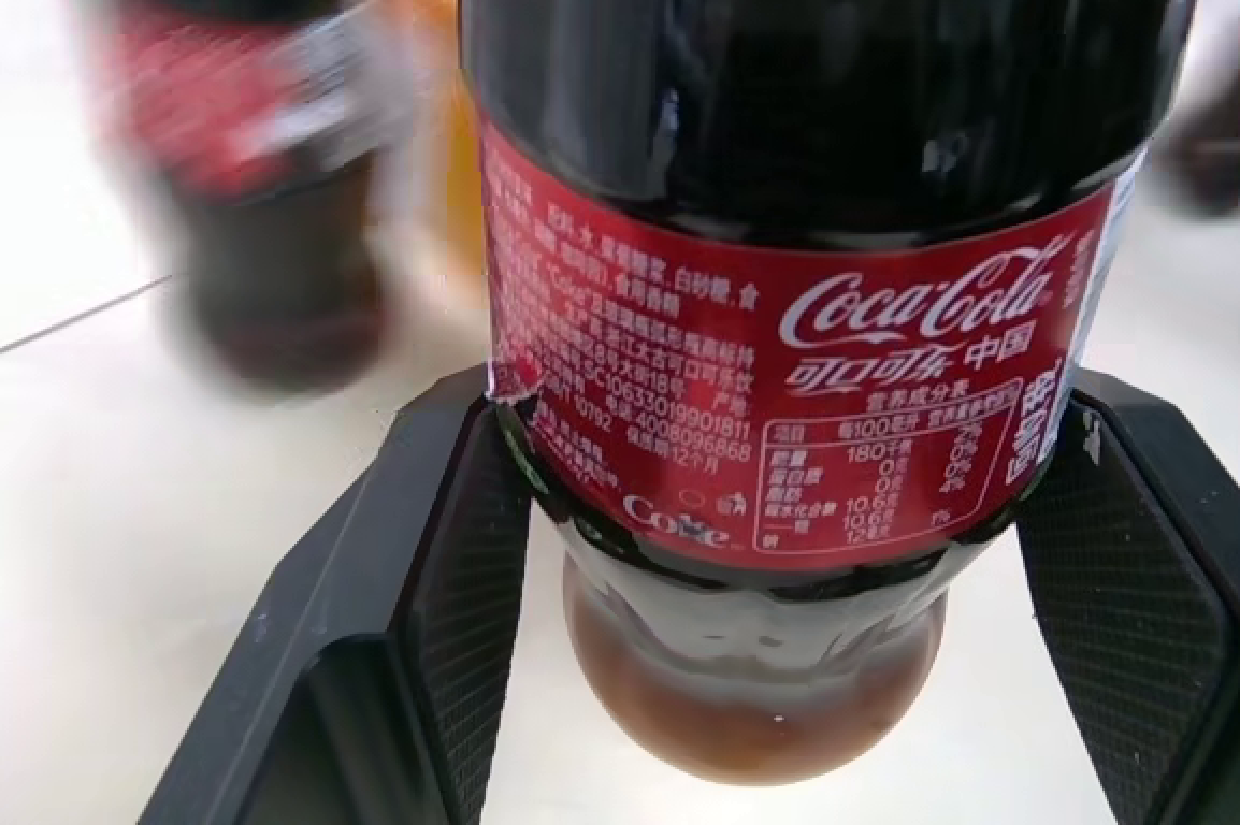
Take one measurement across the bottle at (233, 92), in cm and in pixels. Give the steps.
True size ≈ 4.9 cm
Edge pixels: (125, 109), (375, 70)
Size in pixels = √((375 - 125)² + (109 - 70)²) = 253 px
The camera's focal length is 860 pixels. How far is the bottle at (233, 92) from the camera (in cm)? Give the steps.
Distance from the camera = focal length · true size / size in pixels = 860 · 4.9 / 253 = 16.7 cm
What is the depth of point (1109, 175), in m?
0.06
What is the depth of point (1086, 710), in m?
0.07
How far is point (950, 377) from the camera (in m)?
0.06
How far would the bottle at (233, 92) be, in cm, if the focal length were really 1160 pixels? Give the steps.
Distance from the camera = focal length · true size / size in pixels = 1160 · 4.9 / 253 = 22.5 cm
